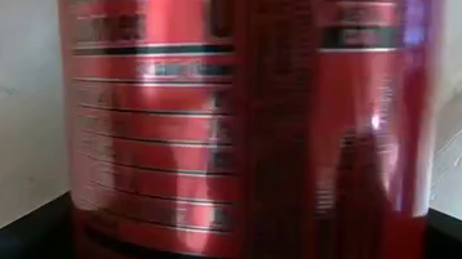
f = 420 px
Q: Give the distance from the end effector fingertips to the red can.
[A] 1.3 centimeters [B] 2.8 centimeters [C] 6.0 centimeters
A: C
